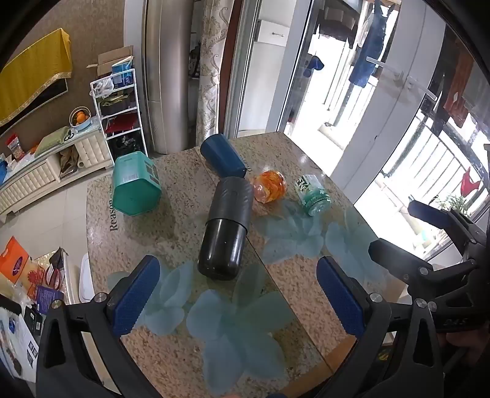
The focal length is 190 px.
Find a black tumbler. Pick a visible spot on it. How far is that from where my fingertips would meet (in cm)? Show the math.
Where the fingertips would meet: pixel (240, 252), depth ~ 13.1 cm
Black tumbler: pixel (228, 217), depth ~ 30.3 cm
Forward = object depth - fingertip depth = 30.3 - 13.1 = 17.2 cm
Right of the fingertips ~ -2.0 cm
Down from the fingertips ~ -1.2 cm
Straight-line distance = sqrt(forward**2 + right**2 + down**2) = sqrt(17.2**2 + (-2.0)**2 + (-1.2)**2) = 17.4 cm
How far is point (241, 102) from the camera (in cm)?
142.2
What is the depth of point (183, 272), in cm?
30.9
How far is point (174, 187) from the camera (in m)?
0.42
